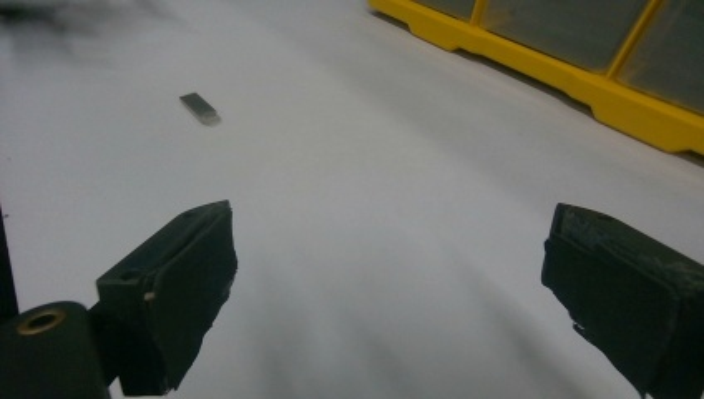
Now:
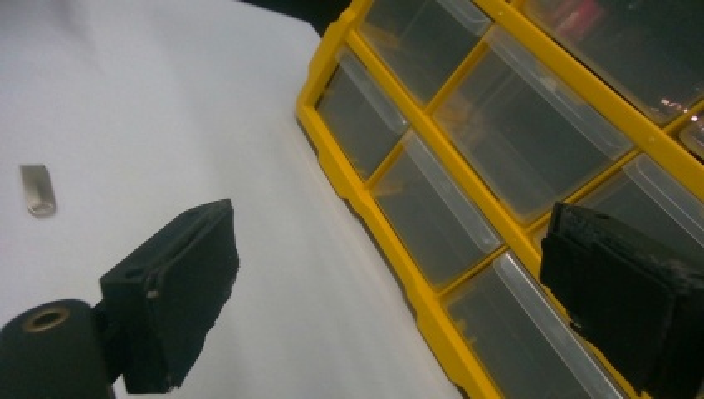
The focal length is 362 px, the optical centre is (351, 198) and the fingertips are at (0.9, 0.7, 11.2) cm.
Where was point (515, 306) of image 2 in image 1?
out of view
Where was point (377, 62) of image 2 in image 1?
out of view
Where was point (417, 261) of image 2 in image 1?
[566, 59]
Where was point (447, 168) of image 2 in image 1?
out of view
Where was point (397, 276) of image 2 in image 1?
[549, 87]
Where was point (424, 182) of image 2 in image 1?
out of view
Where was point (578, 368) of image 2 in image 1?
out of view
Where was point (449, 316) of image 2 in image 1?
[633, 87]
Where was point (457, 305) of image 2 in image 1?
[645, 71]
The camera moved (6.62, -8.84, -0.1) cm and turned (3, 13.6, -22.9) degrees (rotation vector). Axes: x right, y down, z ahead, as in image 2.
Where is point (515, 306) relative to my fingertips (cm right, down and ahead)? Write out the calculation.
Match in image 1: out of view, so can't triangulate
Estimated depth ≈ 25.4 cm
Right of the camera = (x - centre x) · depth / focal length = (515 - 351) · 25.4 / 362 = 11.5 cm
Down from the camera = (y - centre y) · depth / focal length = (306 - 198) · 25.4 / 362 = 7.6 cm
Offset = (right, down, depth) - fingertips = (11.5, 7.6, 25.4) - (0.9, 0.7, 11.2) = (10.6, 6.9, 14.2) cm
Is that point where the fingertips would close? no
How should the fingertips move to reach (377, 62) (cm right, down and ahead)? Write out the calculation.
Match in image 1: out of view, so can't triangulate
Estimated depth ≈ 32.5 cm
Right of the camera = (x - centre x) · depth / focal length = (377 - 351) · 32.5 / 362 = 2.3 cm
Down from the camera = (y - centre y) · depth / focal length = (62 - 198) · 32.5 / 362 = -12.2 cm
Offset = (right, down, depth) - fingertips = (2.3, -12.2, 32.5) - (0.9, 0.7, 11.2) = (1.4, -12.9, 21.3) cm
Is that point where the fingertips would close? no
